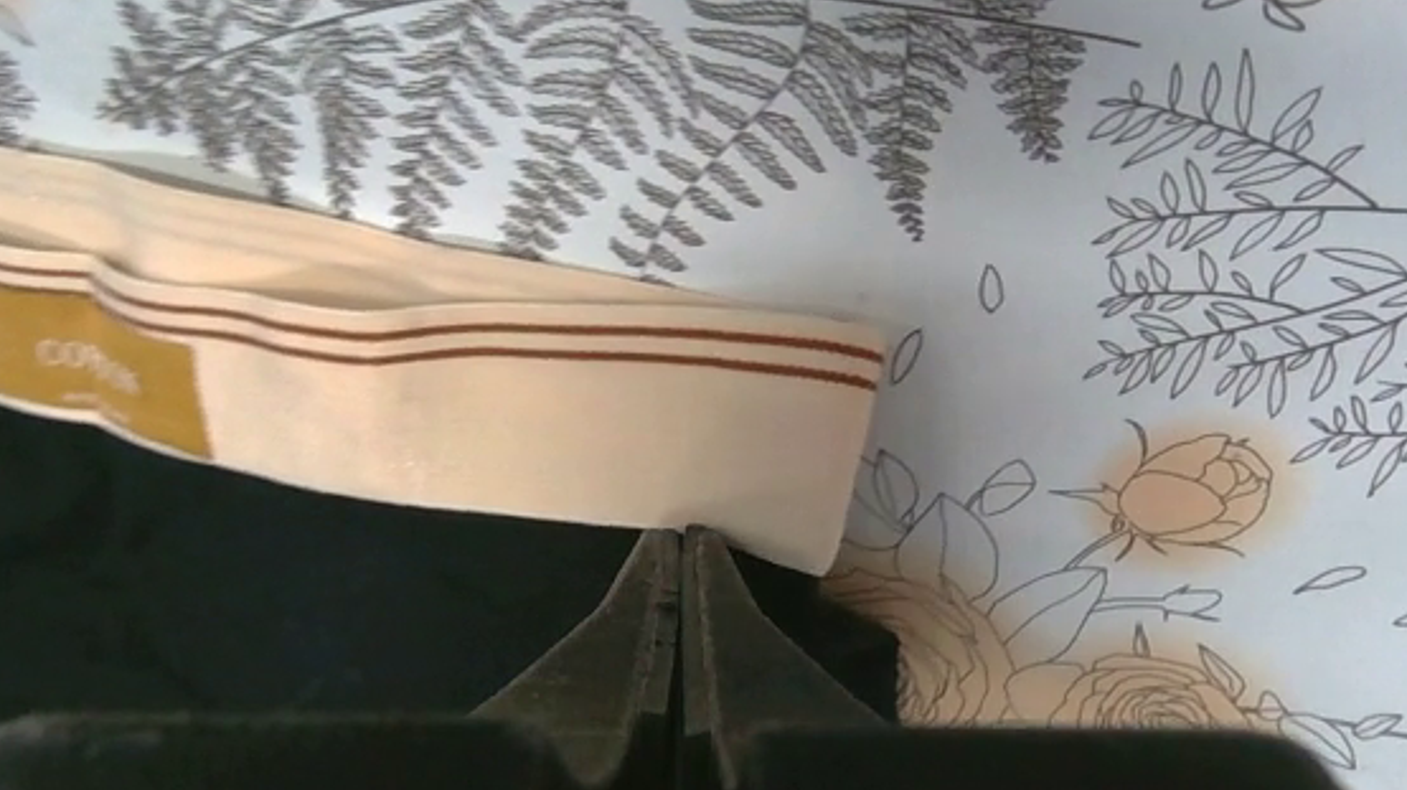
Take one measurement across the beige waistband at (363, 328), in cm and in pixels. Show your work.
Real size ≈ 4.5 cm
Endpoints: (329, 489), (383, 235)
Size in the image = √((383 - 329)² + (489 - 235)²) = 260 px
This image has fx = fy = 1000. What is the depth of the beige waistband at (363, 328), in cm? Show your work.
Depth = focal length · real size / size in the image = 1000 · 4.5 / 260 = 17.3 cm
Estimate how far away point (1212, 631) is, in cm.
14.2
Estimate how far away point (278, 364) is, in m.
0.169
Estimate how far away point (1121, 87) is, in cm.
12.1
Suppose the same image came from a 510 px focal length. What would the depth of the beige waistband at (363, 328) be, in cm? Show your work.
Depth = focal length · real size / size in the image = 510 · 4.5 / 260 = 8.8 cm
